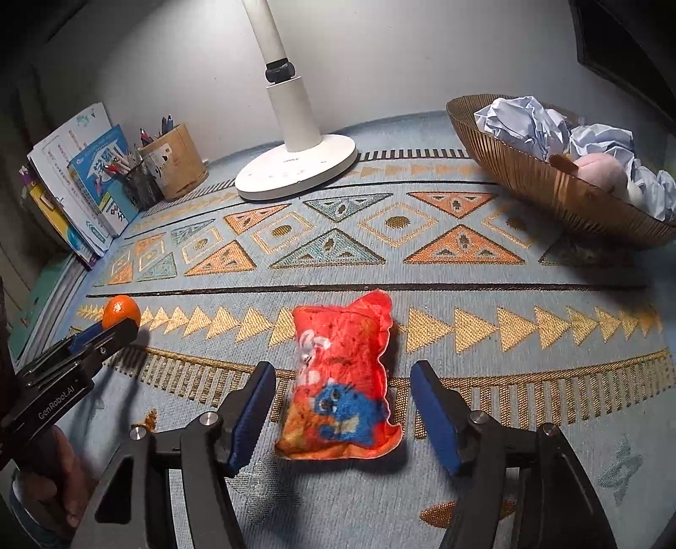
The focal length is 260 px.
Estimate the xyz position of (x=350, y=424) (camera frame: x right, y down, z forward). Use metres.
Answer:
(0.004, 0.049, 0.094)

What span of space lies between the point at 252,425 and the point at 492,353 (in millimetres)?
119

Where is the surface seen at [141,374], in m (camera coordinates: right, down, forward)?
(-0.163, 0.062, 0.160)

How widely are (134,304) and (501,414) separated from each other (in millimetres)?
260

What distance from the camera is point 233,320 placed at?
6.76 inches

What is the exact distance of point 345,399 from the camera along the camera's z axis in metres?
0.098

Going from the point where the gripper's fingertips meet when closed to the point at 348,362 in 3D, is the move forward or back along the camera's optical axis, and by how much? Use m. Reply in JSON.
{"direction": "back", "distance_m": 0.022}

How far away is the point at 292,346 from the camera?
150mm

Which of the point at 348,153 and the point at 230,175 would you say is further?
the point at 230,175

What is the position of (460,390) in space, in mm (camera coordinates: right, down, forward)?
(59, 45, 113)

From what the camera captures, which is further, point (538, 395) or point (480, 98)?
point (480, 98)

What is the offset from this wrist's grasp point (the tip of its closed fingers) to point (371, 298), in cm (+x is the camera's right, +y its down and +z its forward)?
(1.4, -3.7, 0.5)

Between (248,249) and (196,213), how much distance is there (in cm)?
16.0

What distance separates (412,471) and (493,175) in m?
0.203

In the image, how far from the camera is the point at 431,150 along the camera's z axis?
0.266 meters

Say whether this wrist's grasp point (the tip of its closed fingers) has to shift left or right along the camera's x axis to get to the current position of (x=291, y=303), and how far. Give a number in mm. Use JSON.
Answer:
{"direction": "left", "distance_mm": 34}

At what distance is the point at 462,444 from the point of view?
0.207 feet

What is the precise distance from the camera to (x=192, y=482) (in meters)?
0.045

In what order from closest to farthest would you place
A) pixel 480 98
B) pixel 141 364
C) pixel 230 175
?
pixel 141 364 → pixel 480 98 → pixel 230 175

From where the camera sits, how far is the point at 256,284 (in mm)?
188

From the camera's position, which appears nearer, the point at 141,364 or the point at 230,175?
the point at 141,364

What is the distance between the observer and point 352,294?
16.3cm

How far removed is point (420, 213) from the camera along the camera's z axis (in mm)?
197

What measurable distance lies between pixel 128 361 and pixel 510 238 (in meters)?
0.335

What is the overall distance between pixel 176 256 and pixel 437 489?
309mm

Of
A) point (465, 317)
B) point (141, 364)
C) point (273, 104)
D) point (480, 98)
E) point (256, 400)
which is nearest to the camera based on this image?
point (256, 400)

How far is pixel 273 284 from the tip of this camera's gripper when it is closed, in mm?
87
